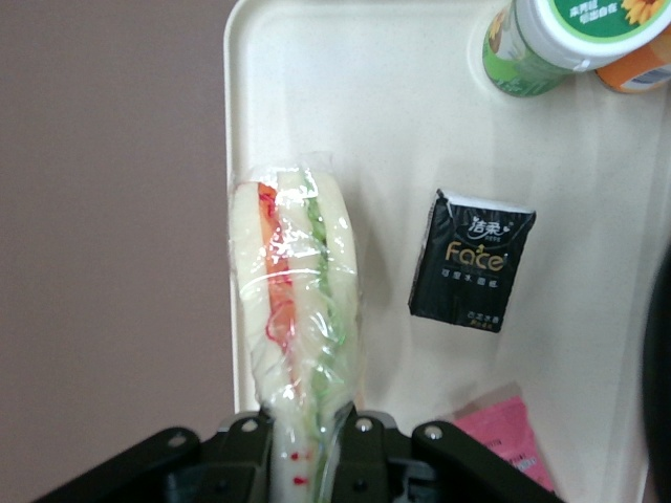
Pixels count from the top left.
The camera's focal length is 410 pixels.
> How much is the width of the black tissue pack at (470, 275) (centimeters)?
5
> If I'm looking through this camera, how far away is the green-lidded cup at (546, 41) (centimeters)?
15
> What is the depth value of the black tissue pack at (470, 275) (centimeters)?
22
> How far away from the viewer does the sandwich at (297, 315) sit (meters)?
0.14
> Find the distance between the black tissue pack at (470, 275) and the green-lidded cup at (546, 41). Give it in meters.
0.12
